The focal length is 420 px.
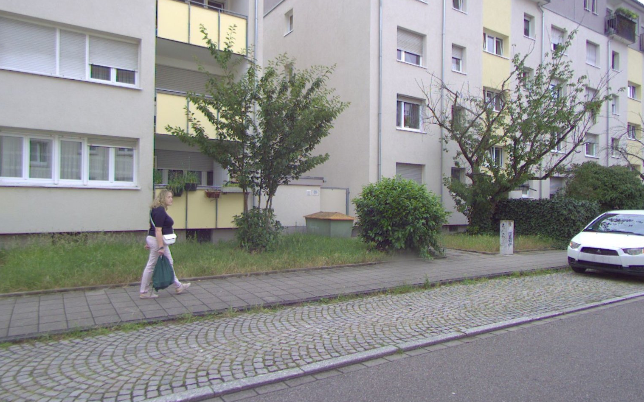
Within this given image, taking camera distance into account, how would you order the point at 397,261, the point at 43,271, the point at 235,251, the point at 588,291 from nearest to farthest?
the point at 43,271 → the point at 588,291 → the point at 235,251 → the point at 397,261

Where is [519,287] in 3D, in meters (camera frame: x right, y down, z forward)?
(3.69, 1.56, 8.13)

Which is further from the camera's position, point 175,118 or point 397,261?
point 175,118

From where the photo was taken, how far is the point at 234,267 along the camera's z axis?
27.4 feet

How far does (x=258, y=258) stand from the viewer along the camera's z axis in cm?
925

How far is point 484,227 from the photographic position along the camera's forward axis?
16.8 meters

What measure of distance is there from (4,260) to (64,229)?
3.37 metres

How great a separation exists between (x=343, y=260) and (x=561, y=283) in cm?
440

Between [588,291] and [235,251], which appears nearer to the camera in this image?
[588,291]

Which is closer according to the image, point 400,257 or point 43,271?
point 43,271

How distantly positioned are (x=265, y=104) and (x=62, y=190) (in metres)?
6.00

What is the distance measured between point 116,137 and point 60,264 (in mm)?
5494

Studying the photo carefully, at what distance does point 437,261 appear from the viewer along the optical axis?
10365 millimetres

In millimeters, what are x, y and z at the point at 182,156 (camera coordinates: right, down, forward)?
(-4872, -1512, 14305)

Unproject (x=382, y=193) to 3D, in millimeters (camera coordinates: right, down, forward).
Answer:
(1559, -187, 11030)

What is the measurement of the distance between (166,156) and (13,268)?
25.8 feet

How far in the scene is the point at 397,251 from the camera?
37.4ft

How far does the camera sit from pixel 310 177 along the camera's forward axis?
16.2m

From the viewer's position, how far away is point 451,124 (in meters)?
18.0

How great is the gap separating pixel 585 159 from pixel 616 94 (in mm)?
8703

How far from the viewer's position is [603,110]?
93.2ft

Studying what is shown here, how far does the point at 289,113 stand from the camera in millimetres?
10421

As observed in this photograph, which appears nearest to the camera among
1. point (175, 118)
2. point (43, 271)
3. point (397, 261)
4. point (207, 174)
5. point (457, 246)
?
point (43, 271)
